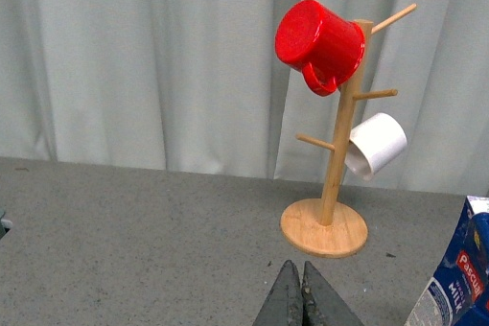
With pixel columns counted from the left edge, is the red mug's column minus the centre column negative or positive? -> positive
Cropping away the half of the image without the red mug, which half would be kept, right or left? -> right
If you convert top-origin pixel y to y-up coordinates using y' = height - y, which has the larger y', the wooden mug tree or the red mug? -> the red mug
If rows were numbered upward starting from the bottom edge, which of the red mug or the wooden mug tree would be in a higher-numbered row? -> the red mug
